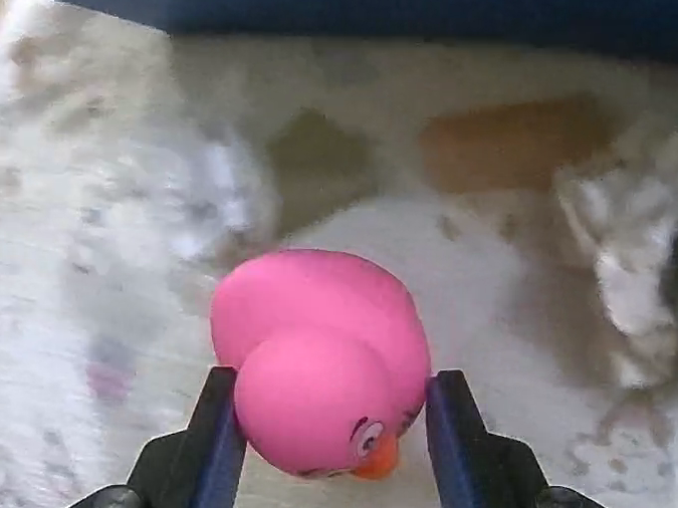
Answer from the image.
Prompt: Looking at the picture, what's the actual width of the pink soft toy, in cm? Number only.
Response: 4.2

Prompt: Depth reading at the pink soft toy, in cm? Number only.
Response: 10.6

